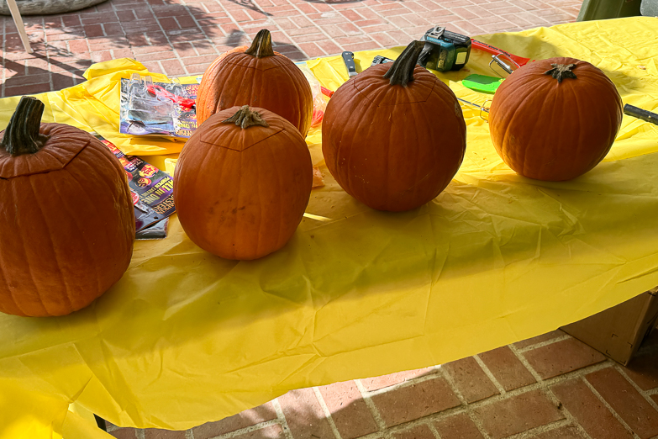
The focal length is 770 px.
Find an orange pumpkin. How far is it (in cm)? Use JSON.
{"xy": [38, 218], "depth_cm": 117.4}
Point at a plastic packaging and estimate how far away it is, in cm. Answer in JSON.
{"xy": [156, 108], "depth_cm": 167.0}
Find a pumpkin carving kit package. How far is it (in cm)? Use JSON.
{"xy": [146, 193], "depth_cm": 145.4}
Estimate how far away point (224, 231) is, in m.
1.270
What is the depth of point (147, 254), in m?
1.338
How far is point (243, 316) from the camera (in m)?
1.269
